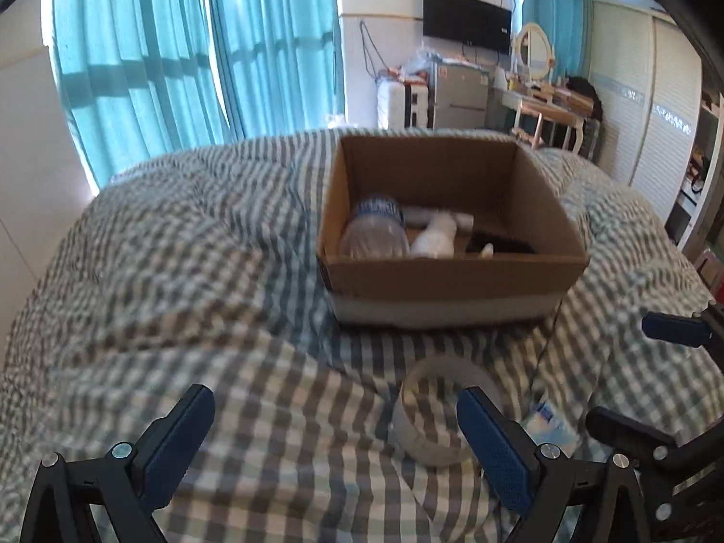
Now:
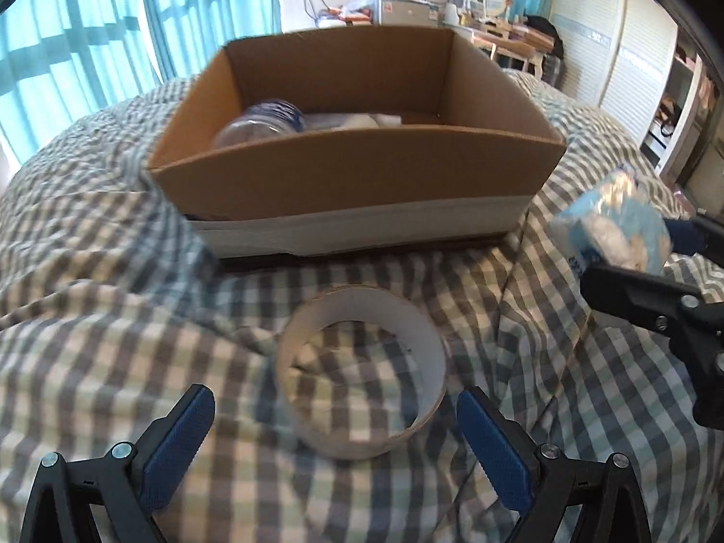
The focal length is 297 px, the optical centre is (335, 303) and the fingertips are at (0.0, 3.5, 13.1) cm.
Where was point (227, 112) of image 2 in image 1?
[345, 203]
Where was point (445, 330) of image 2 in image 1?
[499, 387]
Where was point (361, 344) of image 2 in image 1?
[442, 392]
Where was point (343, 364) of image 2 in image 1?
[432, 405]
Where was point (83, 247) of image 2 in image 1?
[228, 294]
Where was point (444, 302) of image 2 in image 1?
[498, 367]
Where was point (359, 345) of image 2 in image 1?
[440, 393]
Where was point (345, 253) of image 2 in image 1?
[433, 328]
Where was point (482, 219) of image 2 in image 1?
[528, 309]
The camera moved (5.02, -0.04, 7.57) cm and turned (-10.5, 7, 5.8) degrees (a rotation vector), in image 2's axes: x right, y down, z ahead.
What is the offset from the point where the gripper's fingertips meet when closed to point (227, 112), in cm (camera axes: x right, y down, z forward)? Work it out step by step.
Same point in image 1: (345, 203)
Lens distortion: too large to triangulate
Estimated depth ≈ 19.3 cm
Right of the camera ≈ -8.8 cm
Down from the camera ≈ -15.6 cm
From the fingertips = (right, down, depth) - fingertips = (-8.8, -15.6, 19.3) - (0.0, 3.5, 13.1) = (-8.8, -19.1, 6.2) cm
Between the fingers? no
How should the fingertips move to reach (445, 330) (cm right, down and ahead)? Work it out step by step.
Same point in image 1: (499, 387)
Lens distortion: too large to triangulate
Estimated depth ≈ 16.8 cm
Right of the camera ≈ 6.6 cm
Down from the camera ≈ 1.6 cm
From the fingertips = (right, down, depth) - fingertips = (6.6, 1.6, 16.8) - (0.0, 3.5, 13.1) = (6.6, -1.9, 3.7) cm
Between the fingers? no
